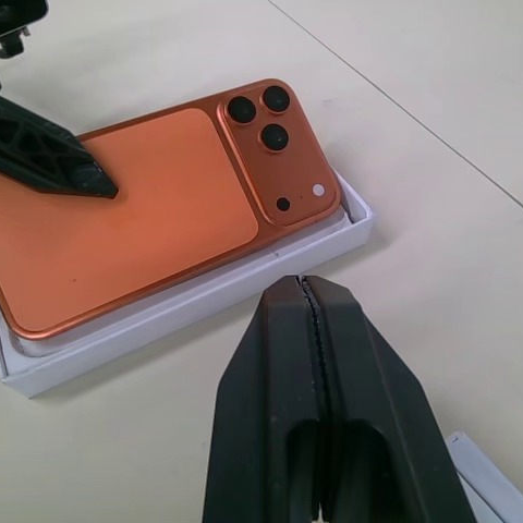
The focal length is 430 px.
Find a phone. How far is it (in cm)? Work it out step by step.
Position in the image: (222, 173)
Endpoints: (117, 124), (182, 280)
Size in the image = sqrt((182 - 117)^2 + (280 - 124)^2) = 169 px
Real size: about 7.3 cm
Depth = focal length * real size / size in the image = 430 * 7.3 / 169 = 18.6 cm
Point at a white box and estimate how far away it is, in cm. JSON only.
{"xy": [32, 365], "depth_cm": 16.9}
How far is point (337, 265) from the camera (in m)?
0.22
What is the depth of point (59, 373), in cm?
17.4
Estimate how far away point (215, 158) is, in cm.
19.5
